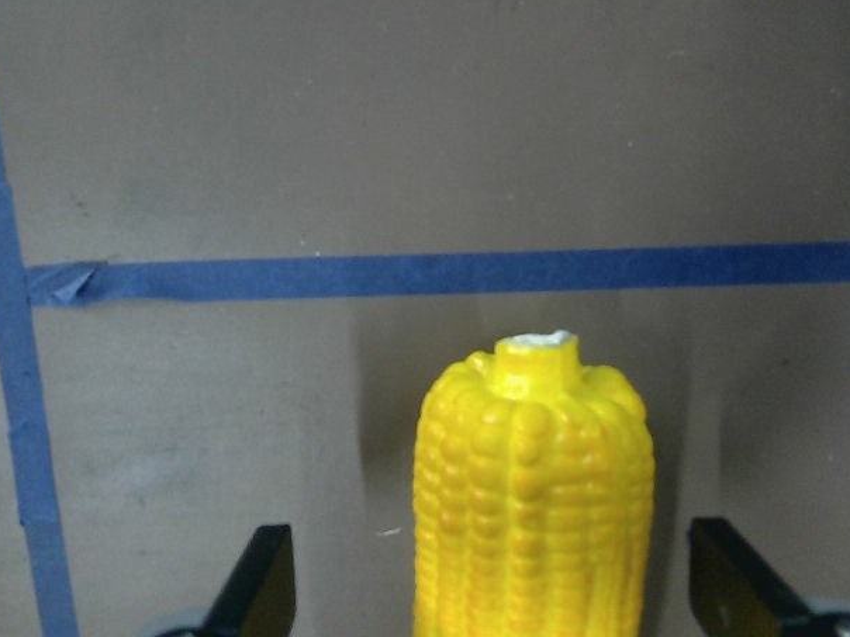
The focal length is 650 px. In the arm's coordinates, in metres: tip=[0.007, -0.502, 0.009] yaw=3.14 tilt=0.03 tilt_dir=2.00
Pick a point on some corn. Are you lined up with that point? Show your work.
Corn: at (535, 464)
Spot straight below the gripper: (487, 536)
Offset right in the picture ≈ 0.007 m
Offset up in the picture ≈ 0.032 m
Picture right, in the arm's axes = (cos(yaw), sin(yaw)) = (cos(3.14), sin(3.14)) = (-1.000, 0.002)
Picture up, in the arm's axes = (-sin(yaw), cos(yaw)) = (-0.002, -1.000)
Move = offset right × picture right + offset up × picture up = 0.007 × (-1.000, 0.002) + 0.032 × (-0.002, -1.000) = (-0.007, -0.032) m
New position = tip + move = (0.007, -0.502) + (-0.007, -0.032) = (0.000, -0.534) m
Distance to move = √((-0.007)² + (-0.032)²) = 0.033 m
Lined up (within 0.02 m)? 0.033 ≥ 0.02, so no
